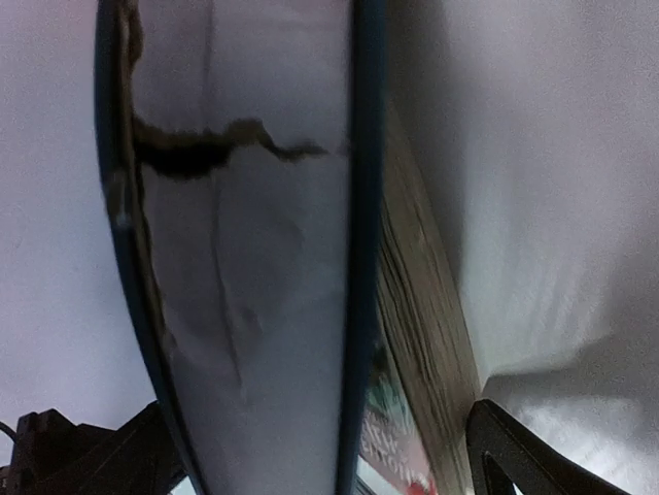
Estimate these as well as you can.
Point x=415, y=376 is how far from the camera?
The depth is 8.9 centimetres.
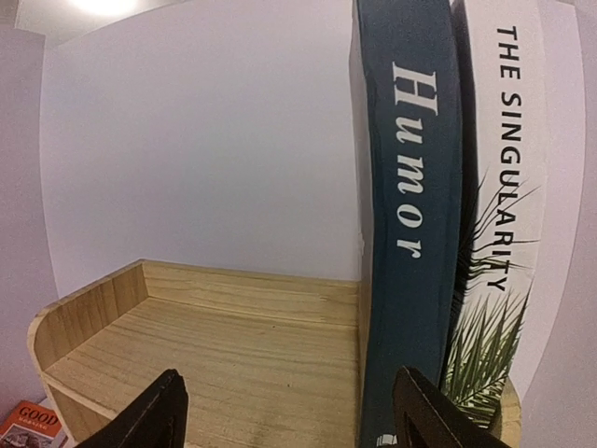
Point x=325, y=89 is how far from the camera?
The depth is 46.4 centimetres.
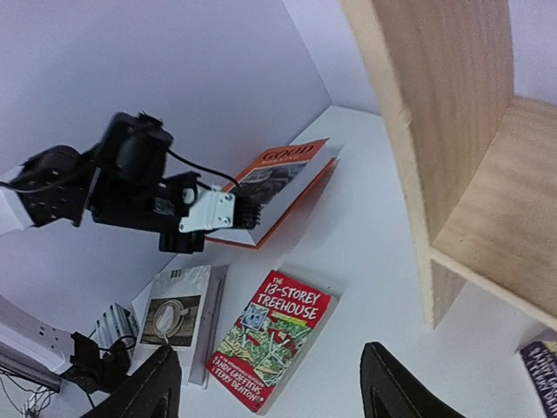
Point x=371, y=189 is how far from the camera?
The depth is 51.2 centimetres.
